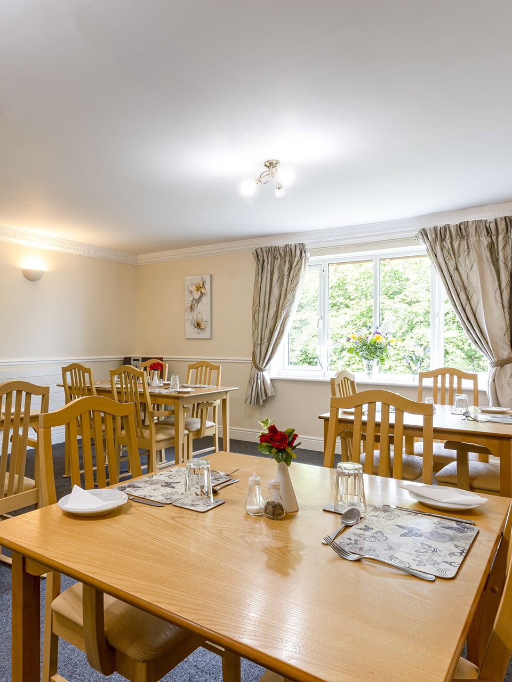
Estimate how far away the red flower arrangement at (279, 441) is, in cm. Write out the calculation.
Opposite edges: (261, 424), (301, 443)
True span ≈ 12.4 cm
Span in pixels = √((301 - 261)² + (443 - 424)²) = 44 px
Focal length ≈ 460 px
Distance = focal length × true span / span in pixels = 460 × 12.4 / 44 = 129.6 cm
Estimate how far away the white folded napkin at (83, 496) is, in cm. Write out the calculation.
Opposite edges: (66, 502), (104, 502)
True span ≈ 10.6 cm
Span in pixels = 104 - 66 = 38 px
Distance = focal length × true span / span in pixels = 460 × 10.6 / 38 = 128.3 cm
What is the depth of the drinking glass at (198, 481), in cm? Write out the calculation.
Opposite edges: (201, 458), (201, 497)
True span ≈ 11.7 cm
Span in pixels = 497 - 458 = 39 px
Distance = focal length × true span / span in pixels = 460 × 11.7 / 39 = 138.0 cm
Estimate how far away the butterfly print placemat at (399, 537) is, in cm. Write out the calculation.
Opposite edges: (345, 530), (462, 562)
True span ≈ 28.8 cm
Span in pixels = √((462 - 345)² + (562 - 530)²) = 121 px
Distance = focal length × true span / span in pixels = 460 × 28.8 / 121 = 109.5 cm
